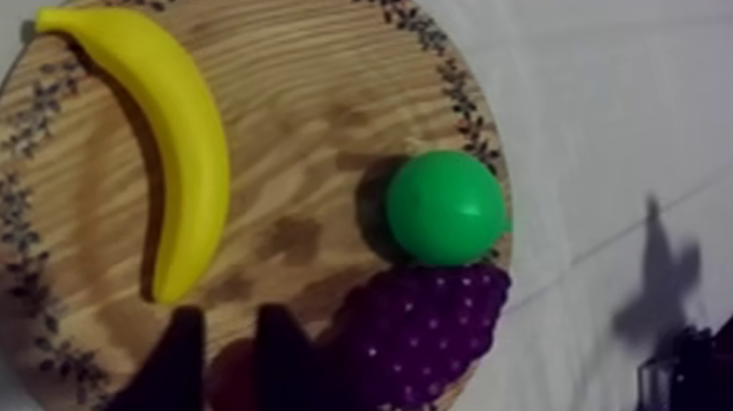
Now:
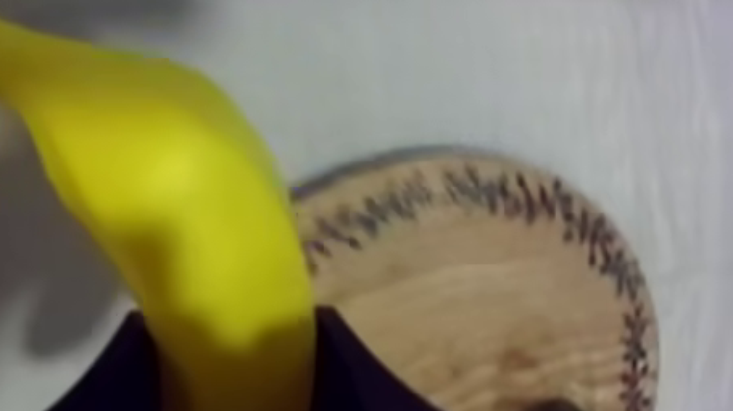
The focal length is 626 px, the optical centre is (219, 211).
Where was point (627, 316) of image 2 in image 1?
[441, 69]
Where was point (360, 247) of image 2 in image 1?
[163, 10]
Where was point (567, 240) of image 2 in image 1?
[357, 0]
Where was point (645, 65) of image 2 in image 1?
out of view
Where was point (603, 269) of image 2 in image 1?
[400, 25]
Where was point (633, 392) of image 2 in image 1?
[478, 144]
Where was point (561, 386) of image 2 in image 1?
[400, 140]
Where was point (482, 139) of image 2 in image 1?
out of view
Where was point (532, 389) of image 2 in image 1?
[371, 144]
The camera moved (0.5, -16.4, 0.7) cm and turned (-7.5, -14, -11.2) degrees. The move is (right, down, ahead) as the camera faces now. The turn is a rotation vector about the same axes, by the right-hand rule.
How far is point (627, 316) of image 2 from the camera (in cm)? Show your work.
Same point in image 1: (441, 69)
Lens distortion: too large to triangulate
Estimated depth ≈ 31.4 cm
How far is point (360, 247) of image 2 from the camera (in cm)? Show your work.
Same point in image 1: (163, 10)
Lens distortion: too large to triangulate
Estimated depth ≈ 29.5 cm
